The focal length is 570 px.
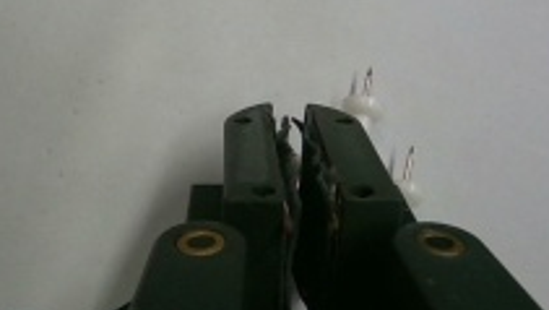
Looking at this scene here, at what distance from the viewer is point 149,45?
0.400 feet

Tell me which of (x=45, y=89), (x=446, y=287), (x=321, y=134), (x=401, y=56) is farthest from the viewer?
(x=401, y=56)

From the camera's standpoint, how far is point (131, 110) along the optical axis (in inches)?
4.51

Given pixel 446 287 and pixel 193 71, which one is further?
pixel 193 71

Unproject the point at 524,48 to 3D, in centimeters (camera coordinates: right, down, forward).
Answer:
(6.5, -2.8, 15.0)

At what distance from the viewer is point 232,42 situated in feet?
0.419

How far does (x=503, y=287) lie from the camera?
65 millimetres

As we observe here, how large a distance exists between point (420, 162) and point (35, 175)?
8.1 centimetres

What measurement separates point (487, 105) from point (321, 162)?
0.069 m

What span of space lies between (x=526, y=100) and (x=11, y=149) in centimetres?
11.9

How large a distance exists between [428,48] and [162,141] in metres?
0.071

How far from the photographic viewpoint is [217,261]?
6.6 cm

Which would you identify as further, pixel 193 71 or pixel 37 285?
pixel 193 71

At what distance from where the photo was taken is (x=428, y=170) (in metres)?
0.127

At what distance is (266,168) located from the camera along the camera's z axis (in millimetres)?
81

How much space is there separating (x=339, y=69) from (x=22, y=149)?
7.1 cm

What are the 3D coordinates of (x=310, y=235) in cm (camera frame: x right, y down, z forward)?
(0.5, 1.2, 8.7)

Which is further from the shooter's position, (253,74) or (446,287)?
(253,74)

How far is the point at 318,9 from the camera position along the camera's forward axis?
5.45 inches

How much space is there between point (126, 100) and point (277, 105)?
0.032 meters

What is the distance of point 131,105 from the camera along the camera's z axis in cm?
11.5

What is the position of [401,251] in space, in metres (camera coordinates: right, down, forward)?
(0.015, 0.012, 0.070)

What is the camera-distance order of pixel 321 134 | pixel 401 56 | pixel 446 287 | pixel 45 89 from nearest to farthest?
pixel 446 287 < pixel 321 134 < pixel 45 89 < pixel 401 56
